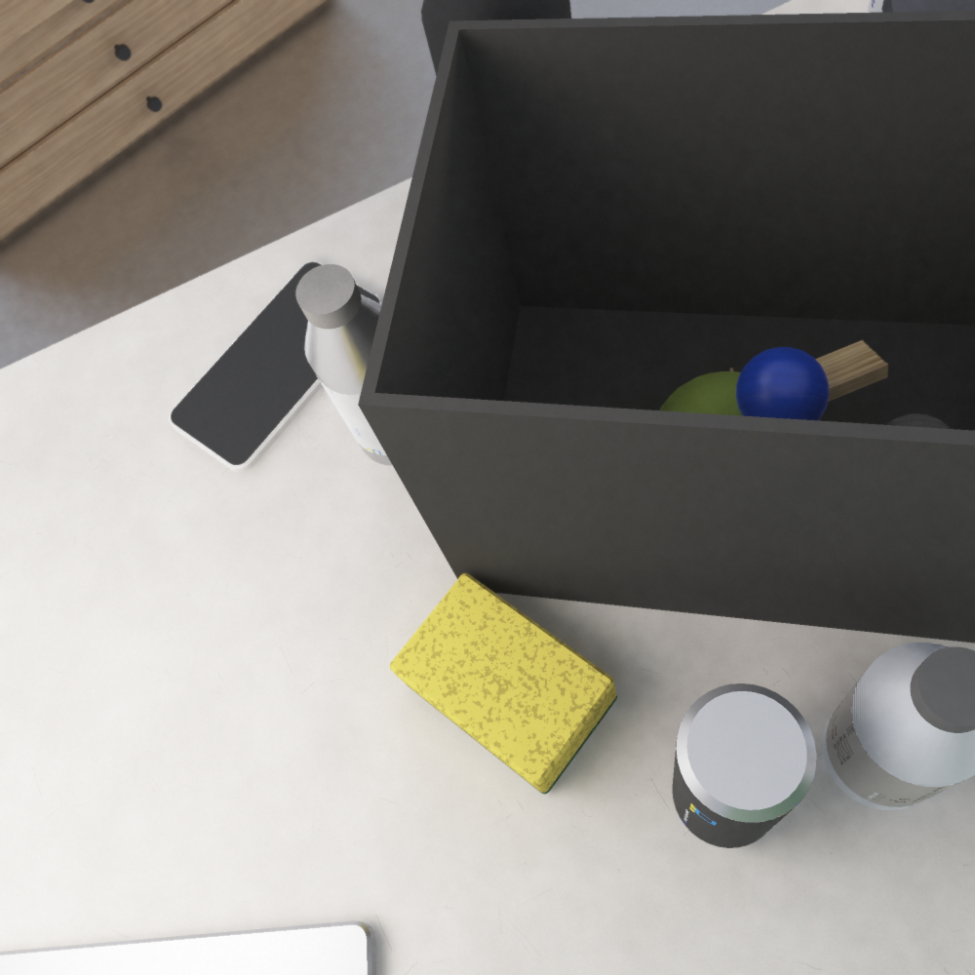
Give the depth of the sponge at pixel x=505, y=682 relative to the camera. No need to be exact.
20 inches
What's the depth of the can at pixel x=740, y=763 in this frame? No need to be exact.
15 inches
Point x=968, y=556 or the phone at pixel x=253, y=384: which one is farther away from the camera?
the phone at pixel x=253, y=384
